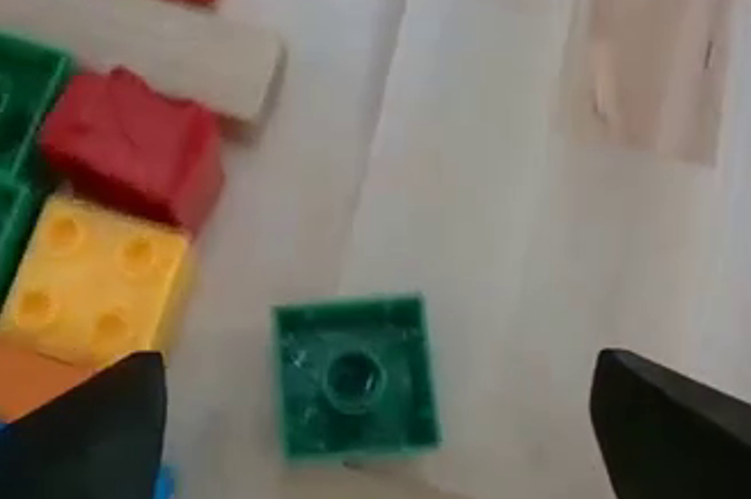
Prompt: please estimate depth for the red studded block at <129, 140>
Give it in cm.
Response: Approx. 15.1 cm.

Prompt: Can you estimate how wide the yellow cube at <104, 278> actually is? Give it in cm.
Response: Approx. 3.3 cm.

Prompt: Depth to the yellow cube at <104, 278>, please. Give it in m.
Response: Approx. 0.153 m.

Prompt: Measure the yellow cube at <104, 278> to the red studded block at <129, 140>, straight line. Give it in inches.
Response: Approx. 1.1 in.

